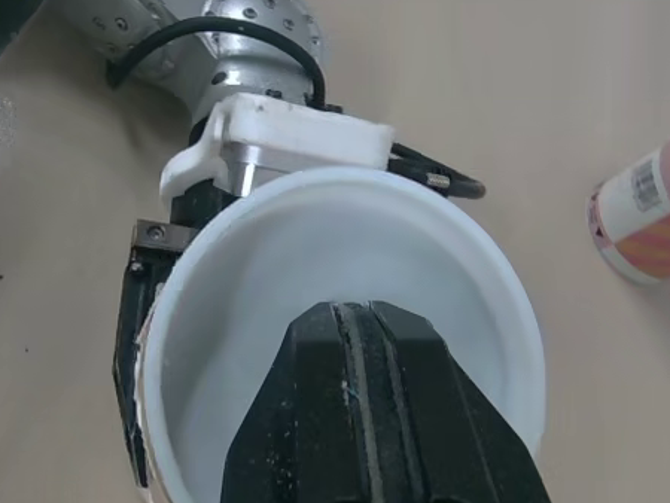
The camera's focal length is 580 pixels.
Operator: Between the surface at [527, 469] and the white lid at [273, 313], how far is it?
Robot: 0.051 m
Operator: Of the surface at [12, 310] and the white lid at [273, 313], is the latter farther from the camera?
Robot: no
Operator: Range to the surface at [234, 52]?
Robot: 0.229 m
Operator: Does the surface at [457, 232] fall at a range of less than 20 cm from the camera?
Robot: yes
